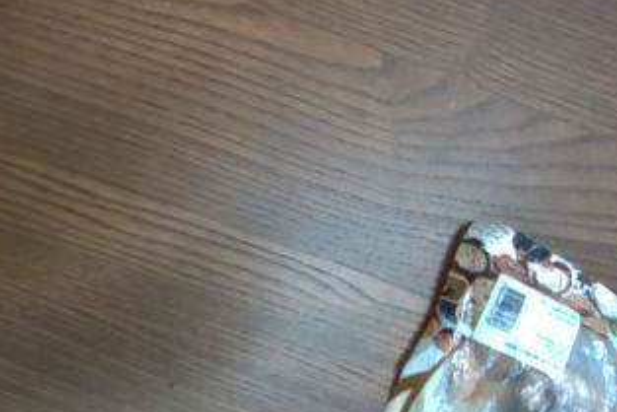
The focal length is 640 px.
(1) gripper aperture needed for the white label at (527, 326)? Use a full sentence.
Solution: The white label at (527, 326) measures 4.8cm across.
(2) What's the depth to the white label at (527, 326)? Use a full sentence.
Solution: In this image, the depth of the white label at (527, 326) is roughly 34.7cm.
